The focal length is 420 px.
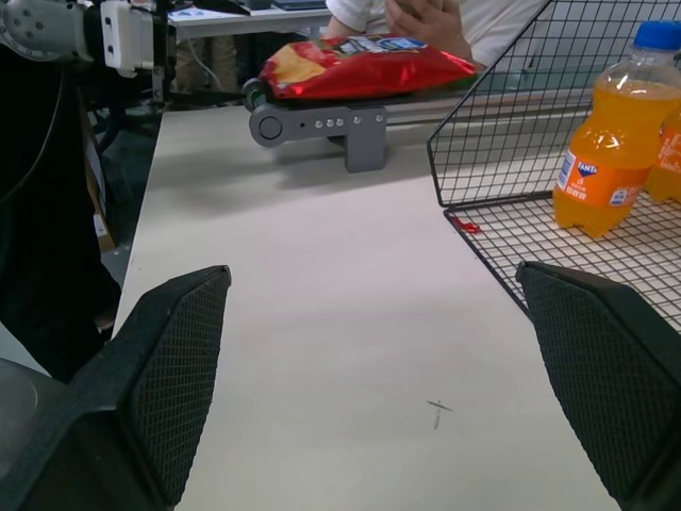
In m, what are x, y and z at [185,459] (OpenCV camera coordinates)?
(-0.026, 0.036, 0.072)

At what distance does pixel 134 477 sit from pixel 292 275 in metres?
0.263

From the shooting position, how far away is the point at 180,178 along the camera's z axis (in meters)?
0.460

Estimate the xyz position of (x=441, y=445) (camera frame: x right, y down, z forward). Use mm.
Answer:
(54, 97, 211)

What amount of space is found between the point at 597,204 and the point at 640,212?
0.099 meters

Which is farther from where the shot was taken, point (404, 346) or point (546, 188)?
point (546, 188)

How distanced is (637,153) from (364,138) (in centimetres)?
24.1

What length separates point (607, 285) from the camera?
7.6cm

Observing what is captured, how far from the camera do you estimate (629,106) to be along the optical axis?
30.0 cm

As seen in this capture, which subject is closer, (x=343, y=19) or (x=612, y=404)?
(x=612, y=404)

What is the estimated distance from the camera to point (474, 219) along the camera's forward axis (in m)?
0.384

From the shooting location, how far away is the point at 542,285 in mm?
92

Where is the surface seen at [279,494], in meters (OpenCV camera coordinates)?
(-0.026, 0.111, 0.191)

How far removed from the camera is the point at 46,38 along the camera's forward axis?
357mm

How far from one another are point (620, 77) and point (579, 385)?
1.040ft

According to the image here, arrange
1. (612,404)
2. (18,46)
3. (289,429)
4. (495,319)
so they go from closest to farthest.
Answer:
1. (612,404)
2. (289,429)
3. (495,319)
4. (18,46)

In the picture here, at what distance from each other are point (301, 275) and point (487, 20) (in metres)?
0.761

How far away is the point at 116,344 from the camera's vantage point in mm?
64

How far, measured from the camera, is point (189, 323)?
3.00 inches

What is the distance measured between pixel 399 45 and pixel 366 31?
1.283ft

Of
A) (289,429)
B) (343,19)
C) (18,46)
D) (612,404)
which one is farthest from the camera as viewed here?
(343,19)

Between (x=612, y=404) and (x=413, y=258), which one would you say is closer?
(x=612, y=404)

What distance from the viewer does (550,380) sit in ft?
0.292
